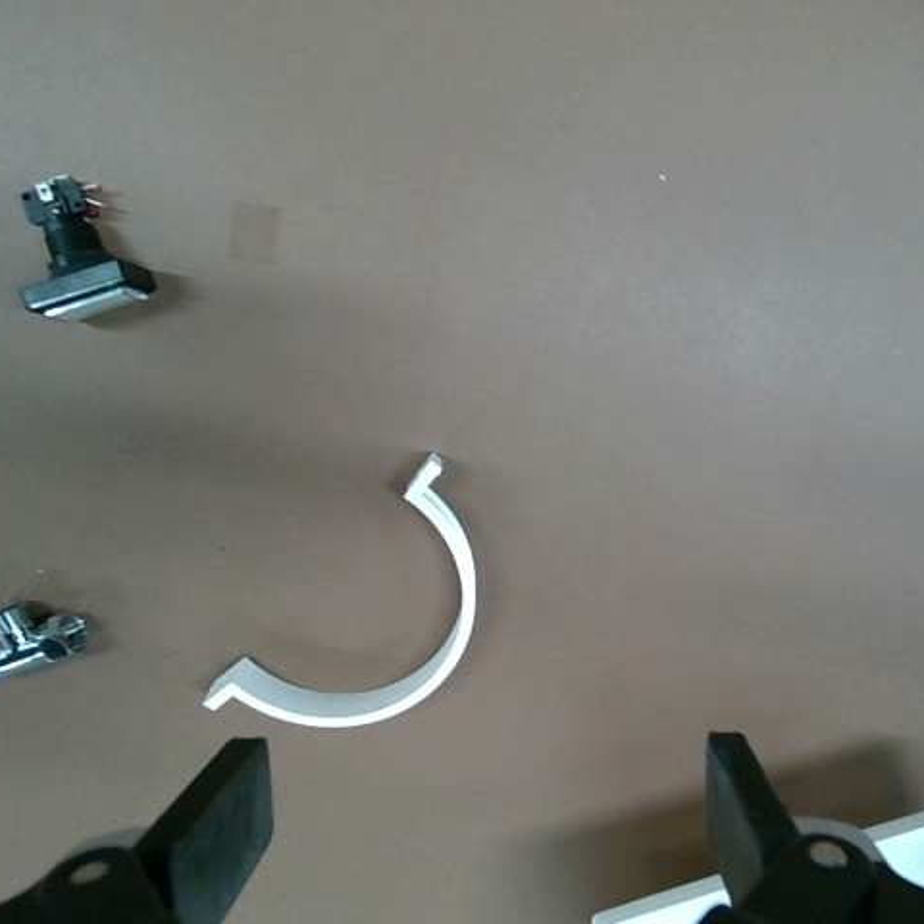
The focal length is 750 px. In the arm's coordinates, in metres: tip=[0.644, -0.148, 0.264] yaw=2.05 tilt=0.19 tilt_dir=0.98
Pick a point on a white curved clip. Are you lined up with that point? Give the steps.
White curved clip: pixel (291, 703)
Where the gripper would land: (475, 460)
Gap right in the picture ≈ -0.115 m
Gap up in the picture ≈ -0.139 m
Picture right, in the arm's axes = (cos(yaw), sin(yaw)) = (cos(2.05), sin(2.05)) = (-0.461, 0.887)
Picture up, in the arm's axes = (-sin(yaw), cos(yaw)) = (-0.887, -0.461)
Move = gap right × picture right + gap up × picture up = -0.115 × (-0.461, 0.887) + (-0.139) × (-0.887, -0.461) = (0.176, -0.038) m
Target = tip + move = (0.644, -0.148) + (0.176, -0.038) = (0.820, -0.186) m
Length of the move = √(0.176² + (-0.038)²) = 0.180 m
Lined up (within 0.02 m)? 0.180 ≥ 0.02, so no
